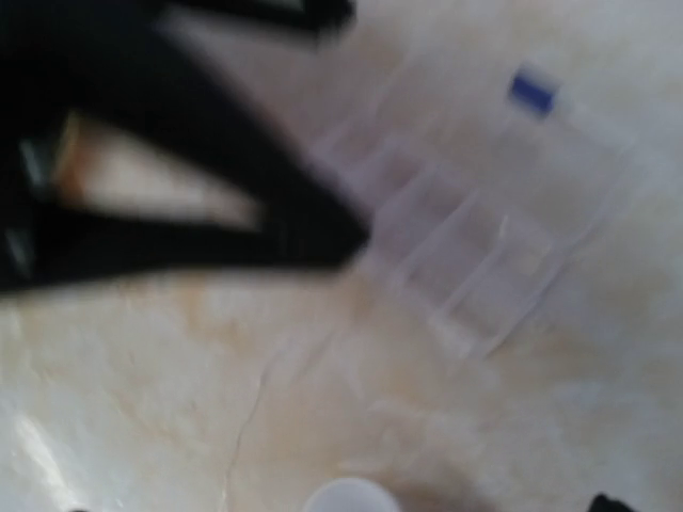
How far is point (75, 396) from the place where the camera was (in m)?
0.23

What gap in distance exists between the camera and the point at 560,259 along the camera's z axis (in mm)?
240

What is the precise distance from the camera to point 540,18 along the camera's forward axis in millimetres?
313

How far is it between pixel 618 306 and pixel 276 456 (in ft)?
0.53

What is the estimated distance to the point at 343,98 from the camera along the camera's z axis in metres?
0.29

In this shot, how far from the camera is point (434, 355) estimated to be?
0.23m

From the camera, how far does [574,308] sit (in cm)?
22.9

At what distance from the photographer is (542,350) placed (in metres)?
0.22

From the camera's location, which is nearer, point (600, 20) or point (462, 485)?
point (462, 485)

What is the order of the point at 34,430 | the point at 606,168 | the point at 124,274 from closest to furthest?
the point at 124,274
the point at 34,430
the point at 606,168

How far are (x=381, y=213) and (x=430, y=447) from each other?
4.29 inches

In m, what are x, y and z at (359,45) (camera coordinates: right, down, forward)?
(0.014, -0.125, 0.310)

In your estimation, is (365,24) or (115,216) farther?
(365,24)

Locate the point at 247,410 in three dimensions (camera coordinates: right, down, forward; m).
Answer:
(-0.037, 0.064, 0.220)

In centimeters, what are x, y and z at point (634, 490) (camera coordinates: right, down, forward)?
(11.9, 9.4, 19.2)

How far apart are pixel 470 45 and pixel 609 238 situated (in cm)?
14.1

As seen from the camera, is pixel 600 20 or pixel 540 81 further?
pixel 600 20

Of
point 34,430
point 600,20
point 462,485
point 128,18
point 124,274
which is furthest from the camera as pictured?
point 600,20

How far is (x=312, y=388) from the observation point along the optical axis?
0.729ft

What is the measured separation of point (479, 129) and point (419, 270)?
0.09 m

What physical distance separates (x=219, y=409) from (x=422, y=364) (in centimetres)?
8.7

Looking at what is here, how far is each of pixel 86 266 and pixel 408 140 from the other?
0.694 feet

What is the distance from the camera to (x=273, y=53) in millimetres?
312
